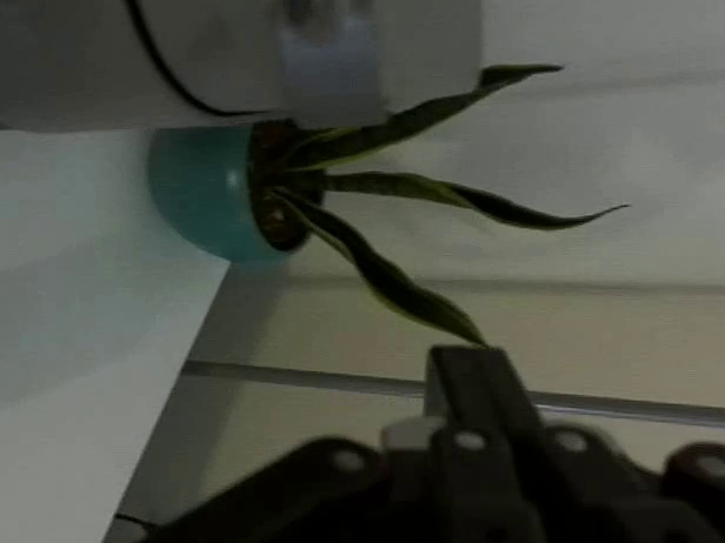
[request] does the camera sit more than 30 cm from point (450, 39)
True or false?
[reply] true
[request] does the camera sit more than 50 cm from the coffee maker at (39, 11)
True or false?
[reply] false
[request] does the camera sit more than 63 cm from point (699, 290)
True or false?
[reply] true
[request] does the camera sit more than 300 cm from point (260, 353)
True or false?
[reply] false
